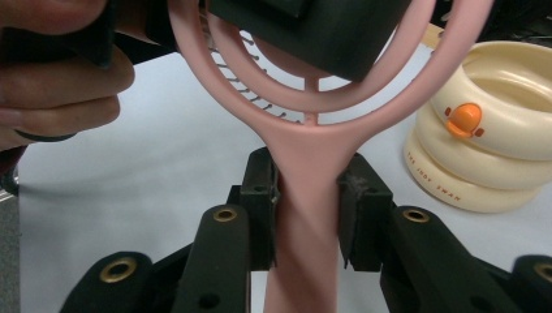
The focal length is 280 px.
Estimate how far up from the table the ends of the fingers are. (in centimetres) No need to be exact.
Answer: 12
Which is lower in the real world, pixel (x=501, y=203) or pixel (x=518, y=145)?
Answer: pixel (x=501, y=203)
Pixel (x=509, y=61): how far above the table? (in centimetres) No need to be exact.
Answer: 8
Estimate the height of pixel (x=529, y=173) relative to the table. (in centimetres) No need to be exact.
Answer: 6
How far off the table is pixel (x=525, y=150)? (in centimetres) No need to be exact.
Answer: 8
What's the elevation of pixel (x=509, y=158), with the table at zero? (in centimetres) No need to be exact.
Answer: 7
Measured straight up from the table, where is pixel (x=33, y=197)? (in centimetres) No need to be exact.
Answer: 0
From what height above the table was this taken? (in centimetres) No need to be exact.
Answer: 21
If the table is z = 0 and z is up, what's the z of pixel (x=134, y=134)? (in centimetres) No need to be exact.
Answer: 0
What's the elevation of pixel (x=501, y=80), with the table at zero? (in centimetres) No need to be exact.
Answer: 7
